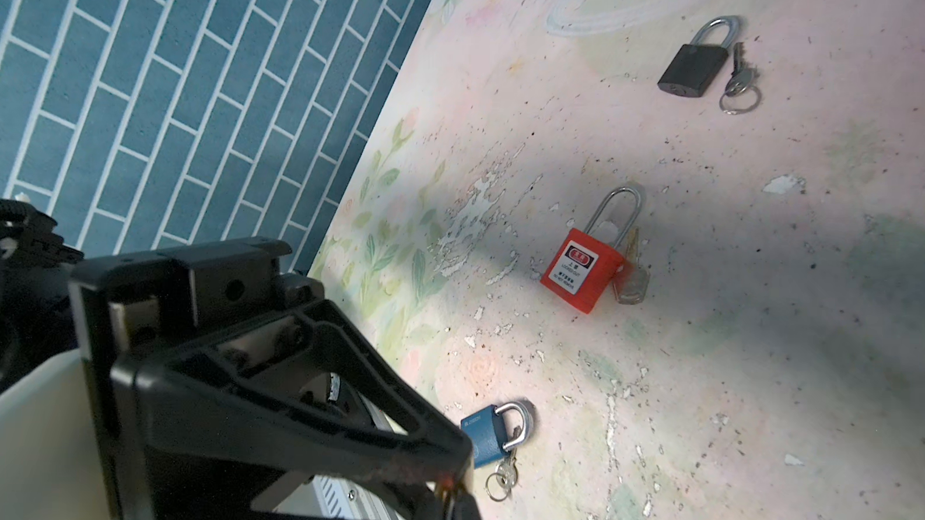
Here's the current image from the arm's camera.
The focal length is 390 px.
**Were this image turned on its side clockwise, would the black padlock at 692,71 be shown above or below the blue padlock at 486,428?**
below

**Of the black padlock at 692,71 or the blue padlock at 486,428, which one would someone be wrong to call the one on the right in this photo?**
the blue padlock

